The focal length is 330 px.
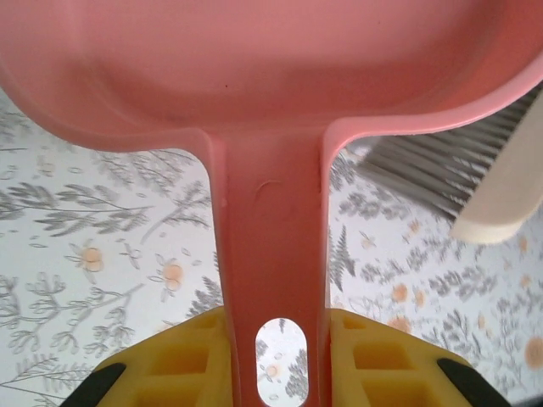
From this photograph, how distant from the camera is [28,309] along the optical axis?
0.221 meters

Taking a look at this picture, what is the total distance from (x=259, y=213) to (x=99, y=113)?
0.192 ft

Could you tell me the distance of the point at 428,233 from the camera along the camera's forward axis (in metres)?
0.352

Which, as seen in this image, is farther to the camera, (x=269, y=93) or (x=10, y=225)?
(x=10, y=225)

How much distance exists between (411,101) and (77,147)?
22.8 centimetres

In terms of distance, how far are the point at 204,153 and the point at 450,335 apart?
0.390 meters

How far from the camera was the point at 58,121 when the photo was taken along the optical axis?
0.072m

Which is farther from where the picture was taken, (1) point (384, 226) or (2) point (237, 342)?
(1) point (384, 226)

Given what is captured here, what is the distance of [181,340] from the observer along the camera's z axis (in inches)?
2.80

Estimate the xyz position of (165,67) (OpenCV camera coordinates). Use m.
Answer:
(-0.034, -0.042, 0.101)

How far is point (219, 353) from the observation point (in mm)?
67

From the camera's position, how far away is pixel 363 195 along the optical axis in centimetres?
32.3

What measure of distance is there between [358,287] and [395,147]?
6.12 inches

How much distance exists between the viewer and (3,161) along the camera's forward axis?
21.9cm

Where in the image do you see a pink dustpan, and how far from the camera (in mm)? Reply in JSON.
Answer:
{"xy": [254, 68], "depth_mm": 99}

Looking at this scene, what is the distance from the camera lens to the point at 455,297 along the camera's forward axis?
364 millimetres

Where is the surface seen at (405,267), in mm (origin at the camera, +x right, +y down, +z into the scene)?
(135, 65, 339)

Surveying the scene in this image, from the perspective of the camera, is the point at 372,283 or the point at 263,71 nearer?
the point at 263,71
